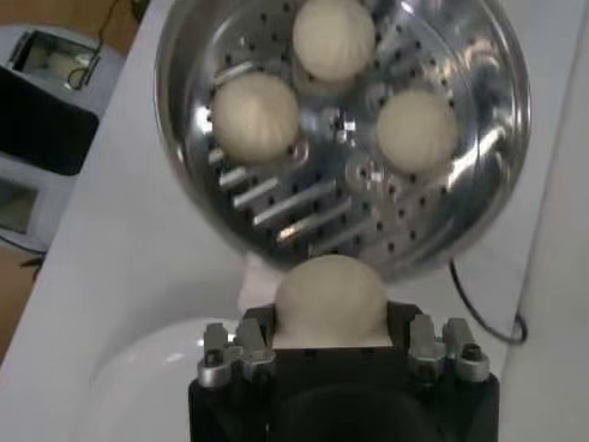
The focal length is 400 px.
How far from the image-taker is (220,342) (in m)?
0.17

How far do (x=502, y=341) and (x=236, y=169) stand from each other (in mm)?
406

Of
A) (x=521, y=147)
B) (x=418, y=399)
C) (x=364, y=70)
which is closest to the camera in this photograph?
(x=418, y=399)

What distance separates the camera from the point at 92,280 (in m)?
0.49

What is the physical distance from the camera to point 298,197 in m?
0.36

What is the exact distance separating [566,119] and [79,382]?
2.379ft

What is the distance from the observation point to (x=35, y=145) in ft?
3.05

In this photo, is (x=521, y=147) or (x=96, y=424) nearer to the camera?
(x=521, y=147)

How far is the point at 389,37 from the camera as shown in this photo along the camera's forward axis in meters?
0.39

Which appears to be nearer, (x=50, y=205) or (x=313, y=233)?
(x=313, y=233)

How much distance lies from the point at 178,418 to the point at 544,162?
1.911ft

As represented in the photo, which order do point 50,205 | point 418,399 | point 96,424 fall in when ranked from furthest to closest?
1. point 50,205
2. point 96,424
3. point 418,399

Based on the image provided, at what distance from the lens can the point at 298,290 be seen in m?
0.23

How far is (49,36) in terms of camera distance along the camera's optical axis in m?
1.08

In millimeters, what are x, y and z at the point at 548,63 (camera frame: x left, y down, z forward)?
(-374, -232, 555)

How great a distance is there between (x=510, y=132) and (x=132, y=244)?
42.9 centimetres

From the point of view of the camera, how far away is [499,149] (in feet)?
1.06

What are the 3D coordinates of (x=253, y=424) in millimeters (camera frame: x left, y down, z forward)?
(13, 65, 126)

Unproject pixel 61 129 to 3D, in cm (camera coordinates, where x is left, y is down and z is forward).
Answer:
(54.2, -21.4, 96.0)

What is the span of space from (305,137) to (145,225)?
0.807 ft

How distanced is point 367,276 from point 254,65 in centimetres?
24.3

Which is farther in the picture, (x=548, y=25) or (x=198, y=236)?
(x=548, y=25)

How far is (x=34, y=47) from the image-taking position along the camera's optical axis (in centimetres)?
110.8
